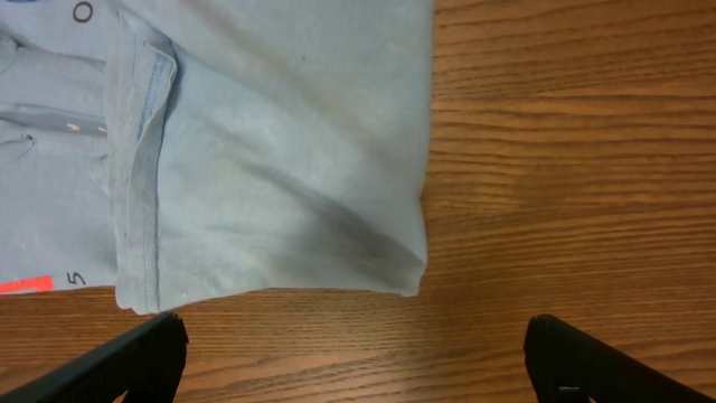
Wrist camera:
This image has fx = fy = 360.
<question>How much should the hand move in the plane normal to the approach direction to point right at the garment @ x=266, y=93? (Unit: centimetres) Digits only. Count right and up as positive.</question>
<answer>(-5.6, 3.7)</answer>
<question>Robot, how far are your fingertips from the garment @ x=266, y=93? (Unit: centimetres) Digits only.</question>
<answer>17.6</answer>
